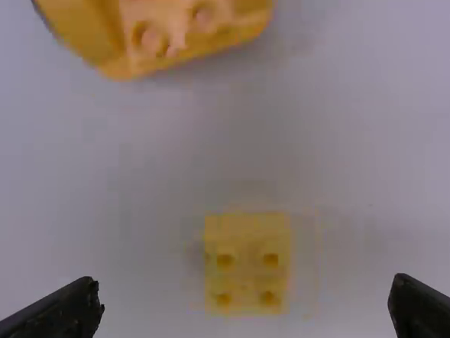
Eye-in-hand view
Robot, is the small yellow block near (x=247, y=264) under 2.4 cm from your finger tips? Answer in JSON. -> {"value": true}
